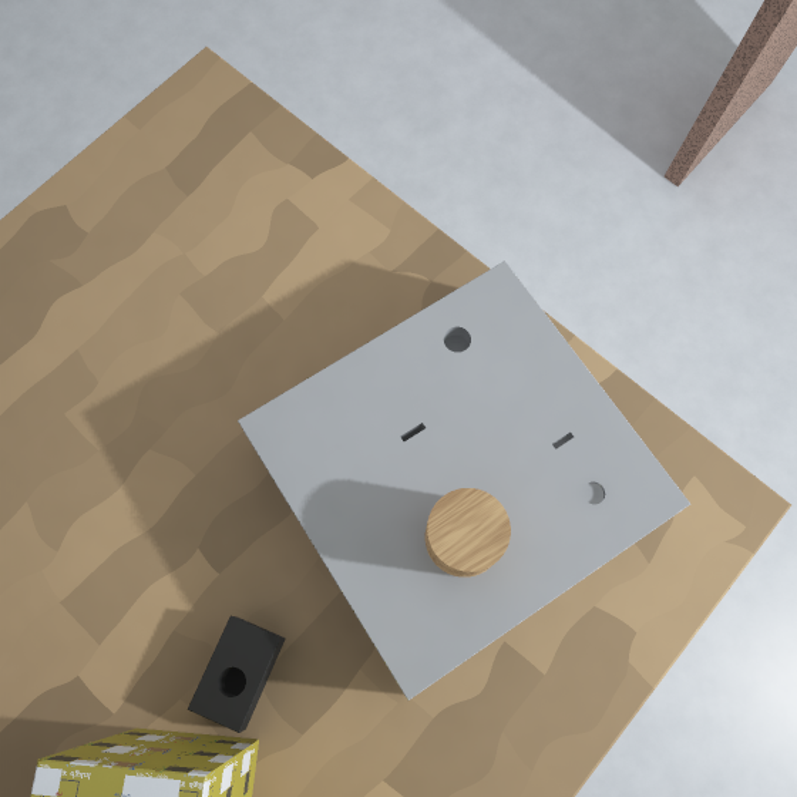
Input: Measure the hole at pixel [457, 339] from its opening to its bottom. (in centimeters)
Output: 1.6 centimeters.
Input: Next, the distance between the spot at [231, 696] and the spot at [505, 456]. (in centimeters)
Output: 23.8 centimeters.
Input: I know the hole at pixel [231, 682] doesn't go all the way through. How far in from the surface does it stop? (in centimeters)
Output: 2.3 centimeters.
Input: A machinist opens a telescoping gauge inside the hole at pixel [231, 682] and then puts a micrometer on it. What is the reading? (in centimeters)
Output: 1.9 centimeters.
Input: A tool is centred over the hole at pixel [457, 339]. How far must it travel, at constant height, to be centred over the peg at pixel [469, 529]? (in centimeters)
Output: 13.6 centimeters.
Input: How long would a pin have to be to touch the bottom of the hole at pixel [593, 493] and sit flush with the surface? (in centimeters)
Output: 0.4 centimeters.
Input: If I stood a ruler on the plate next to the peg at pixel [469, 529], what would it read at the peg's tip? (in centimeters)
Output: 3.8 centimeters.
